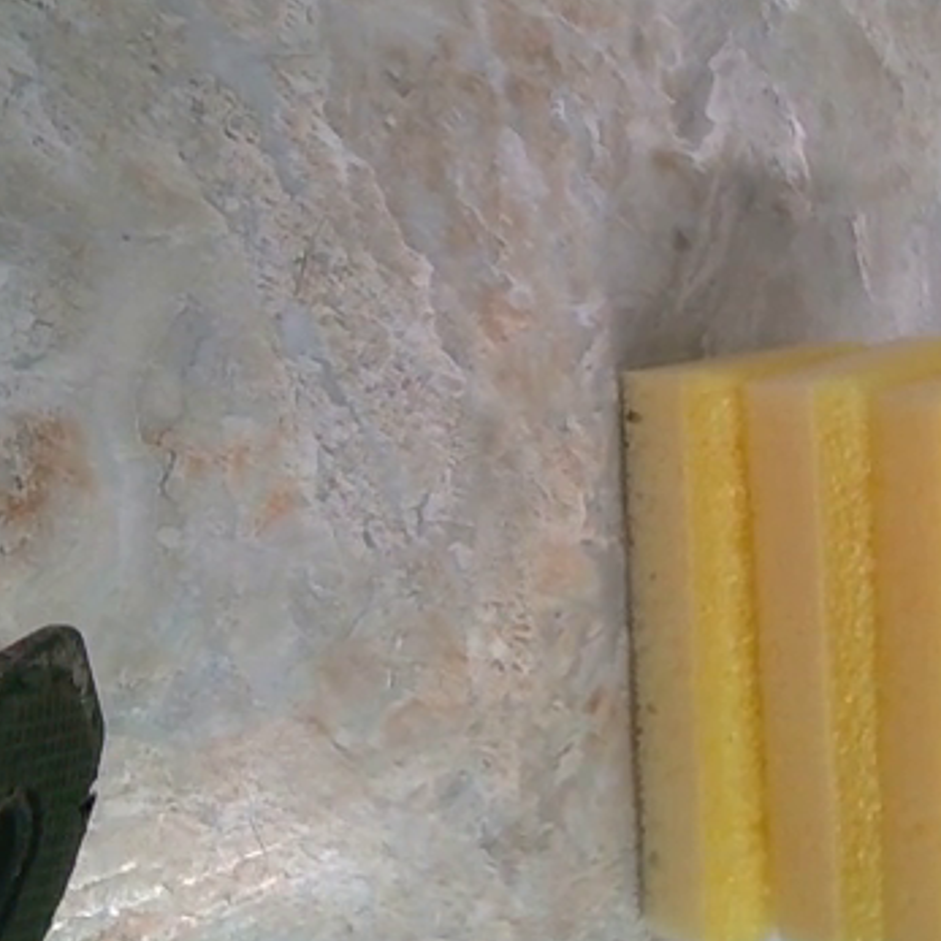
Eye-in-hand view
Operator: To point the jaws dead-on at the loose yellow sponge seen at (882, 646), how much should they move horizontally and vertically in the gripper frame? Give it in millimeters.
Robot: 51 millimeters to the right, 69 millimeters down
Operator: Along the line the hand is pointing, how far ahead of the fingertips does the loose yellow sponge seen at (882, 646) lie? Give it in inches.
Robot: 3 inches
